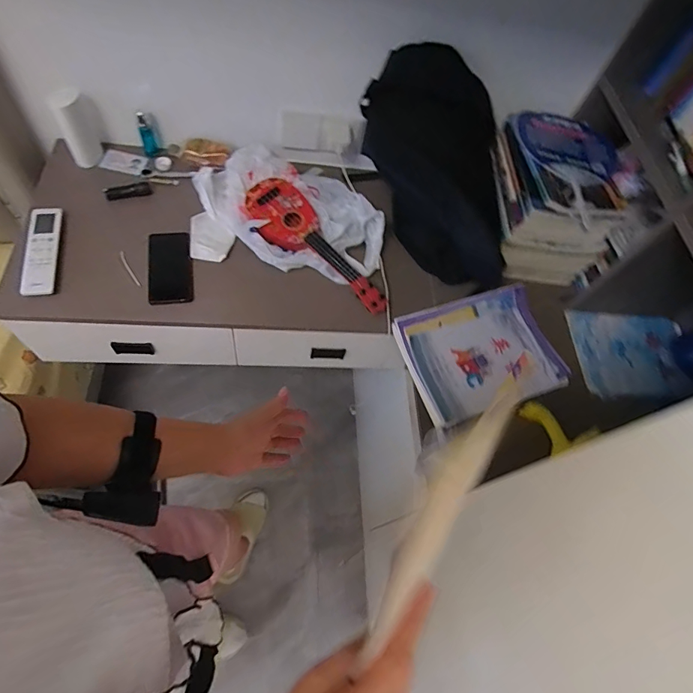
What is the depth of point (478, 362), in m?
0.83
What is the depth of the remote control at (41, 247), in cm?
77.1
